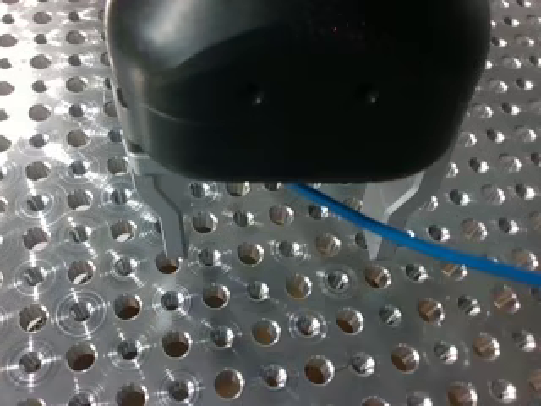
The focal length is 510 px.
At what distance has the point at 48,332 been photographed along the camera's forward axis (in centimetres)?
15.3

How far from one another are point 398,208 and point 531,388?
7.8 centimetres

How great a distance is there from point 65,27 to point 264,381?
174mm

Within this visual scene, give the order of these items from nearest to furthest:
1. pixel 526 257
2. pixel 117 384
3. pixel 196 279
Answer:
pixel 117 384, pixel 196 279, pixel 526 257

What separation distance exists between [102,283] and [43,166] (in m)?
0.054

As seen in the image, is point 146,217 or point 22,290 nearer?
point 22,290

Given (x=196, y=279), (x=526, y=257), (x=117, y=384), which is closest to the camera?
(x=117, y=384)

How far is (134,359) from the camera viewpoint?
0.153 m

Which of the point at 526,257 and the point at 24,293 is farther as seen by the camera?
the point at 526,257

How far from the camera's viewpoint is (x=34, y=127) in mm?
194

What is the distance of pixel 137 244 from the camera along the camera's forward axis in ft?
0.570

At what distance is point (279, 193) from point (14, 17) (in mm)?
144

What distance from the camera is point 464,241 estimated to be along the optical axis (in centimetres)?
19.3

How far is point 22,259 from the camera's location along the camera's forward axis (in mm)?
165

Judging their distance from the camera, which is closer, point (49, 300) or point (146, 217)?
point (49, 300)

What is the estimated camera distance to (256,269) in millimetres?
175

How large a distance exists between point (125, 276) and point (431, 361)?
0.337 feet

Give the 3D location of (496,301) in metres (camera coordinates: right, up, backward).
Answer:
(0.078, -0.034, -0.181)

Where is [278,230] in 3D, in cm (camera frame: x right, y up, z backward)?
(0.3, -1.0, -18.4)

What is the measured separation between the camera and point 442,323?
0.570 ft

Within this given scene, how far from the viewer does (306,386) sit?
0.512ft

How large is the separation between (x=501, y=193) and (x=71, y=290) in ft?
0.538

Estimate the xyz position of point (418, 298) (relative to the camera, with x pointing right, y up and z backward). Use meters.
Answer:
(0.050, -0.033, -0.178)
